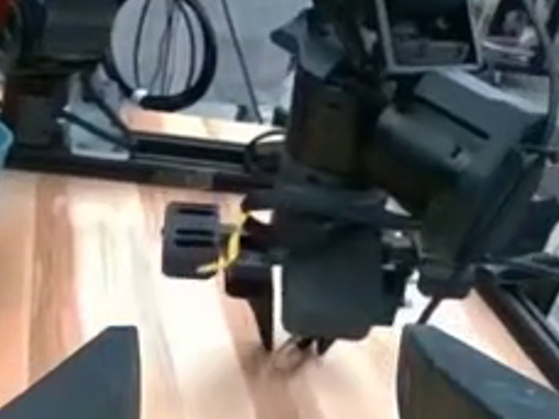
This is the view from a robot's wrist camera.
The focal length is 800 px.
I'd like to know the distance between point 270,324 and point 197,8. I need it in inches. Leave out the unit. 41.7
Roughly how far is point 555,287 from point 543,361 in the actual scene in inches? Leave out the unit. 4.1
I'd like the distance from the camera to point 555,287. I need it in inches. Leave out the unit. 26.7
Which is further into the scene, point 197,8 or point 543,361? point 197,8
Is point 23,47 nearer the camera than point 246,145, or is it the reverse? point 23,47
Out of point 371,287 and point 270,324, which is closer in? point 371,287
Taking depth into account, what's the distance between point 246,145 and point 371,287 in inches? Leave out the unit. 13.3
